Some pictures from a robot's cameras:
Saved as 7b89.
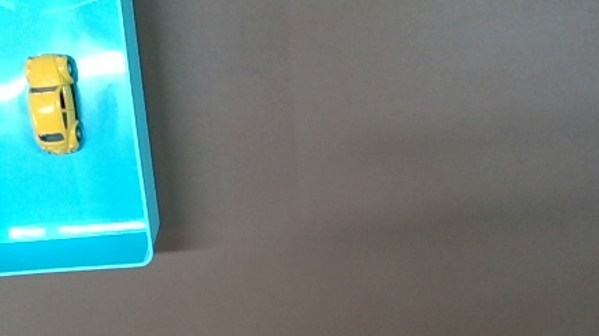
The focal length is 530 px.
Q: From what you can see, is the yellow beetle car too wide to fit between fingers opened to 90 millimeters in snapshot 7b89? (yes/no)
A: No.
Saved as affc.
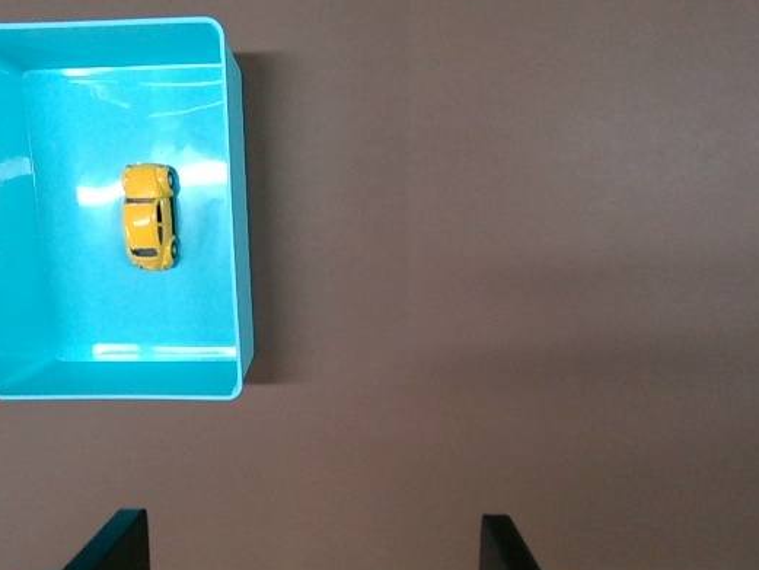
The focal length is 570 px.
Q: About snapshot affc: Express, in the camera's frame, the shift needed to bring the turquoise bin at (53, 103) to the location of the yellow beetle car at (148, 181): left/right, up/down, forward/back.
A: 101 millimeters right / 82 millimeters down / 13 millimeters back.
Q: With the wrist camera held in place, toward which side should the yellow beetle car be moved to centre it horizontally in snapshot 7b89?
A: Right.
